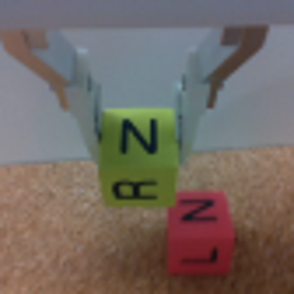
Grasp planning: width of the pink block located at (x=201, y=232)?
a. 6.8 cm
b. 3.1 cm
Answer: b
